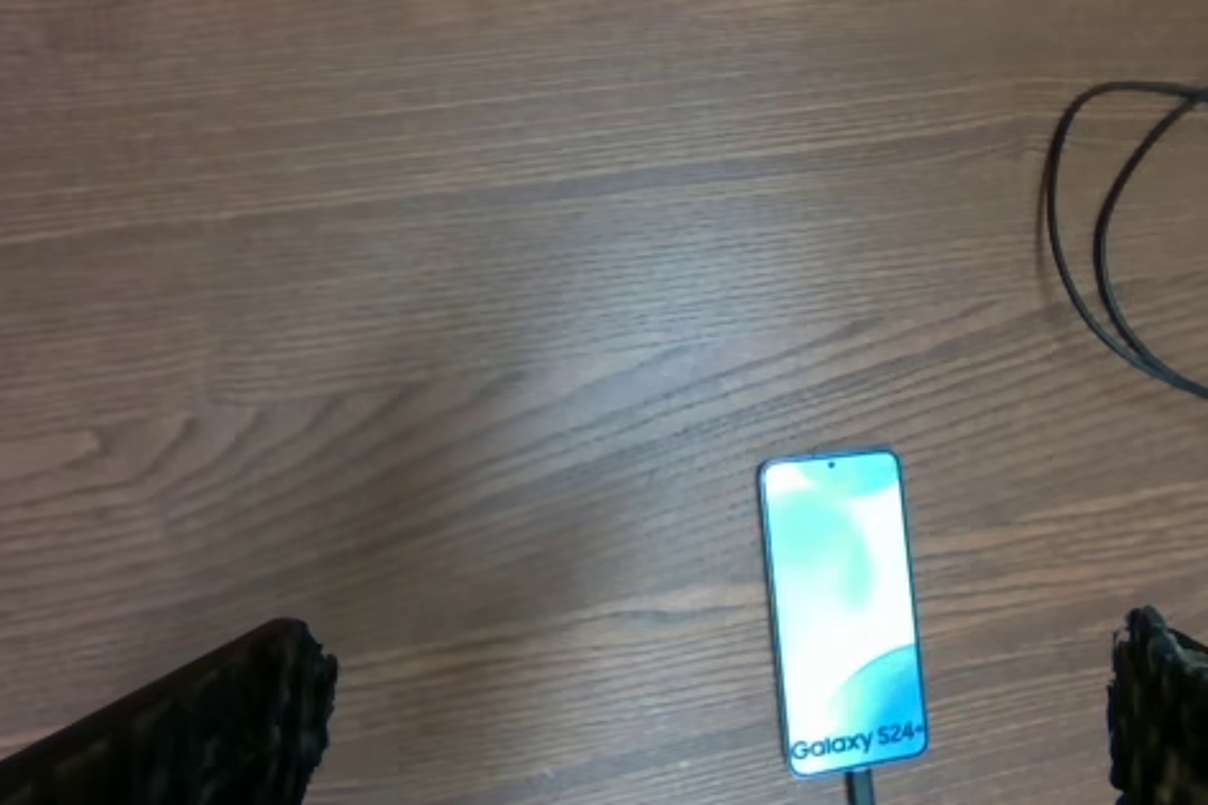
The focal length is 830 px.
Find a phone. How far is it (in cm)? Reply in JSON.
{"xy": [831, 494], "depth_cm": 42.4}
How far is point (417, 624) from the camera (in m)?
0.39
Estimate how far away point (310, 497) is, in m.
0.38
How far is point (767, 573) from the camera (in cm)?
41.8
